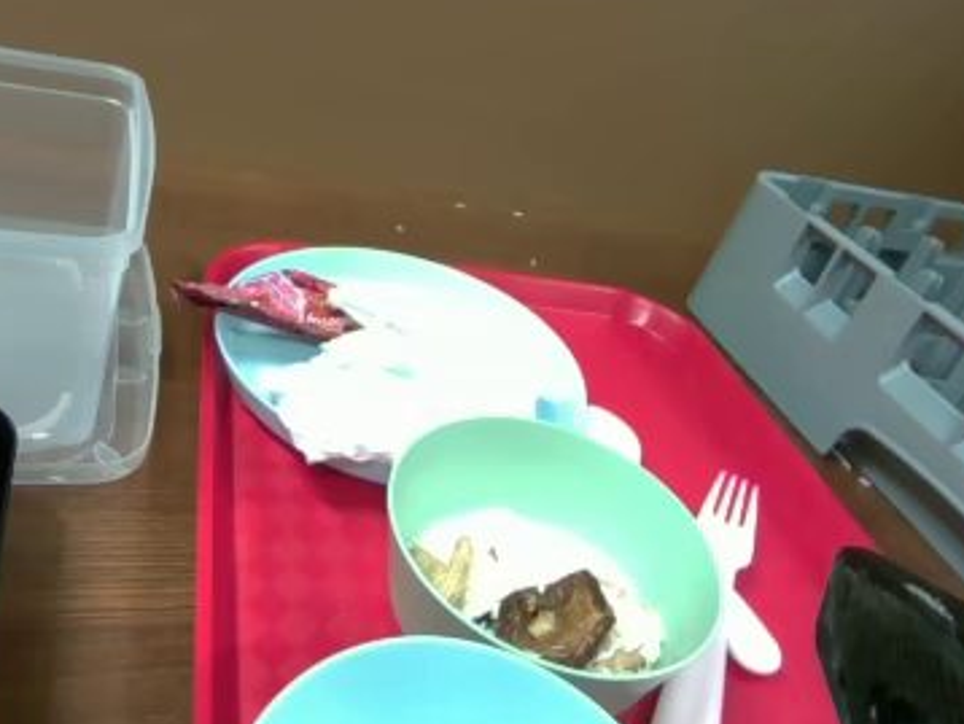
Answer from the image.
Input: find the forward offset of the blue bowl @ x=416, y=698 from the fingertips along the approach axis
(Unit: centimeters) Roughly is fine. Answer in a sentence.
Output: Counting only the direction the gripper points, the blue bowl @ x=416, y=698 is ahead of the jaw tips by 10 centimeters.
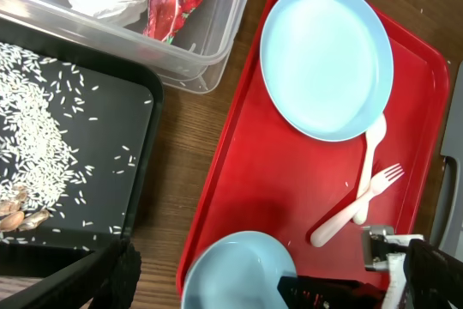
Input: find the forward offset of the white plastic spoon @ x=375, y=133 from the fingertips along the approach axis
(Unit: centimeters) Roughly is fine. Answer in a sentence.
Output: Counting only the direction the gripper points, the white plastic spoon @ x=375, y=133 is ahead of the jaw tips by 27 centimeters.
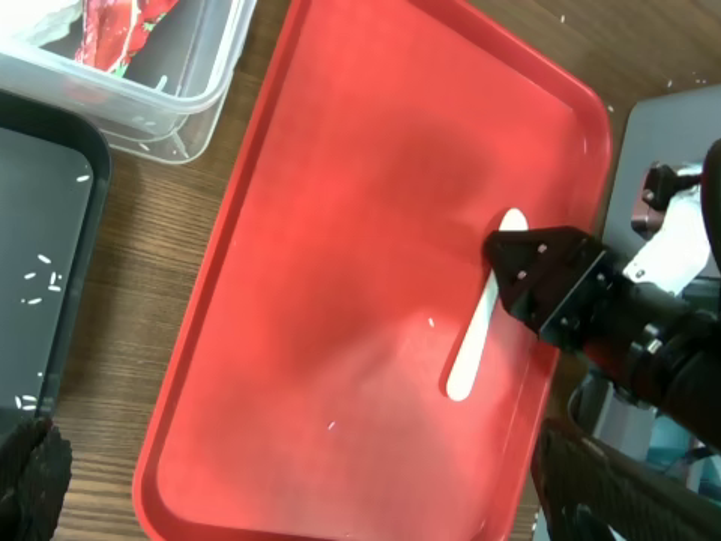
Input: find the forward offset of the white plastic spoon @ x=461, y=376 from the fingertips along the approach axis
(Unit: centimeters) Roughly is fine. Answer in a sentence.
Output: Counting only the direction the gripper points, the white plastic spoon @ x=461, y=376 is ahead of the jaw tips by 23 centimeters.
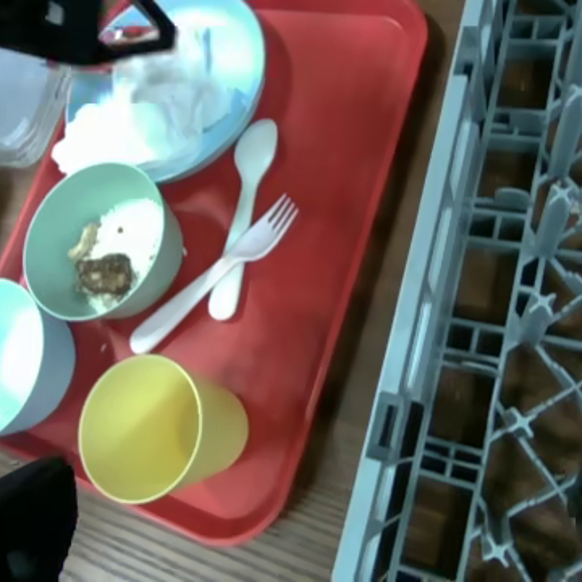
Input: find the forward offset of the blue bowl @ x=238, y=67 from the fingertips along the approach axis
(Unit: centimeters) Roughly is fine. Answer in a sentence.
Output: Counting only the direction the gripper points, the blue bowl @ x=238, y=67 is ahead of the jaw tips by 38 centimeters.
